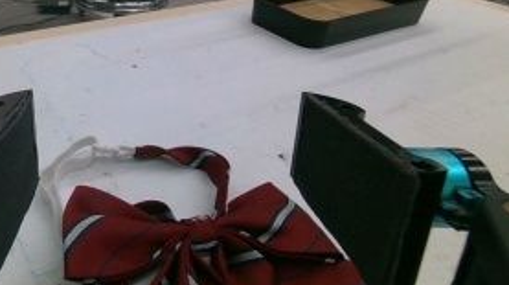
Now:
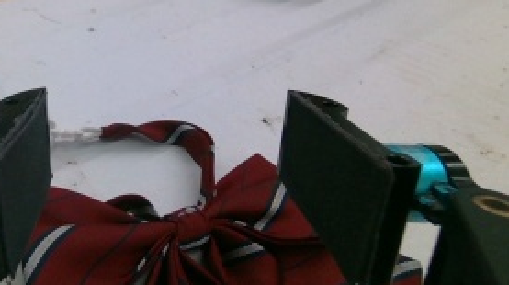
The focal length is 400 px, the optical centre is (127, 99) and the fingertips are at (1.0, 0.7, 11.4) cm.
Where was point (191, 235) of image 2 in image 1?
[201, 237]
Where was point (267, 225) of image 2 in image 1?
[269, 239]
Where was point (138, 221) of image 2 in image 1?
[158, 221]
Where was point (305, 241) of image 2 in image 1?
[302, 256]
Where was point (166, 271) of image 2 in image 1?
[177, 262]
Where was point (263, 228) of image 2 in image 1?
[265, 241]
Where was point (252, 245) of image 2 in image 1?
[253, 252]
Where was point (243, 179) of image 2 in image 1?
[253, 201]
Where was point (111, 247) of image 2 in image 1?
[133, 236]
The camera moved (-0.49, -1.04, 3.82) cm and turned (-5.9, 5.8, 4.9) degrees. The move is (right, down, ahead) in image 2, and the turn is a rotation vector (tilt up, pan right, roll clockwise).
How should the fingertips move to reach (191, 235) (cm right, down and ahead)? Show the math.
Same point in image 1: (201, 237)
Lens distortion: small
Corrected for the turn = (201, 237) rotated by (5.9, -5.8, -4.9) degrees = (168, 186)
Parallax in y = 186 - 235 = -49 px
Pixels from centre = 186 - 99 = 87 px
Depth = (focal length * move down - pixels from centre * move ahead) / parallax = (400 * (-1.04) - 87 * 3.82) / (-49) = (-416 - 332.34) / (-49) = -748.34 / (-49) = 15.3 cm
Right of the camera = (x - centre x) * depth / focal length = (191 - 127) * 15.3 / 400 = 2.4 cm
Down from the camera = (y - centre y) * depth / focal length = (235 - 99) * 15.3 / 400 = 5.2 cm
From the fingertips = (right, down, depth) - fingertips = (2.4, 5.2, 15.3) - (1.0, 0.7, 11.4) = (1.4, 4.5, 3.9) cm
Between the fingers? no
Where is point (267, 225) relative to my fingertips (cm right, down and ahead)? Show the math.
Same point in image 1: (269, 239)
Lens distortion: small
Corrected for the turn = (269, 239) rotated by (5.9, -5.8, -4.9) degrees = (231, 181)
Parallax in y = 181 - 225 = -44 px
Pixels from centre = 181 - 99 = 82 px
Depth = (focal length * move down - pixels from centre * move ahead) / parallax = (400 * (-1.04) - 82 * 3.82) / (-44) = (-416 - 313.24) / (-44) = -729.24 / (-44) = 16.6 cm
Right of the camera = (x - centre x) * depth / focal length = (267 - 127) * 16.6 / 400 = 5.8 cm
Down from the camera = (y - centre y) * depth / focal length = (225 - 99) * 16.6 / 400 = 5.2 cm
From the fingertips = (right, down, depth) - fingertips = (5.8, 5.2, 16.6) - (1.0, 0.7, 11.4) = (4.8, 4.5, 5.2) cm
Between the fingers? no
